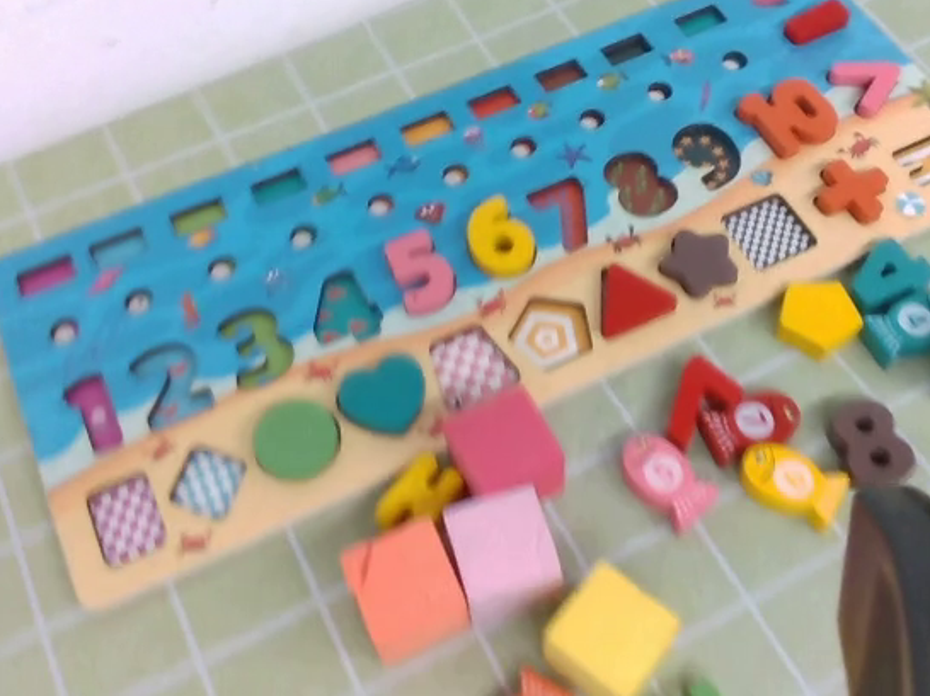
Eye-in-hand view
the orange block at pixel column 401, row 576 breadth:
0.035 meters
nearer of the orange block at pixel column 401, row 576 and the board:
The orange block
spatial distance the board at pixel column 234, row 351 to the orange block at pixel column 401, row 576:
0.136 meters
